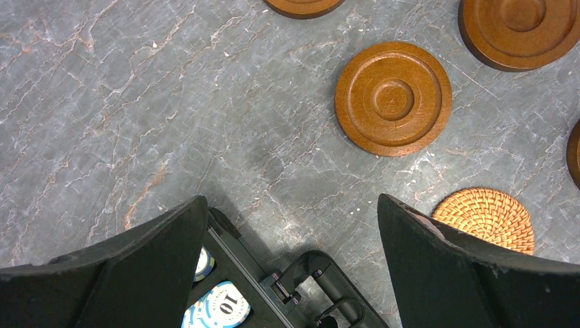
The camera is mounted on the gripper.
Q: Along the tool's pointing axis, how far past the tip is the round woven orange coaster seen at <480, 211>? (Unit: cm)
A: 6.1cm.
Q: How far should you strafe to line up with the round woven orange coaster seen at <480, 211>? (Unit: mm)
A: 179mm to the right.
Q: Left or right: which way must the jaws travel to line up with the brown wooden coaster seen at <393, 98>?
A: Right.
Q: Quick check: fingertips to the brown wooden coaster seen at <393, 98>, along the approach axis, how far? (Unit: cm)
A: 15.0cm.
